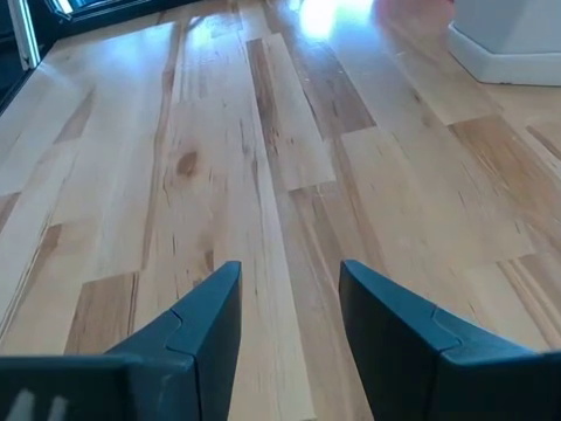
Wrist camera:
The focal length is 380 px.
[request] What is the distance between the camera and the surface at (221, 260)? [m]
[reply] 0.228 metres.
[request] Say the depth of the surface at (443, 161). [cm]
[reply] 25.3 centimetres.
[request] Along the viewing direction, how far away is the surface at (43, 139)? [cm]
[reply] 37.9 centimetres.
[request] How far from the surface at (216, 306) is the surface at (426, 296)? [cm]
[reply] 14.5 centimetres.
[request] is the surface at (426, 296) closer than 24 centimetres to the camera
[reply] Yes.
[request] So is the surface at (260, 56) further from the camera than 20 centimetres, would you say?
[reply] Yes.
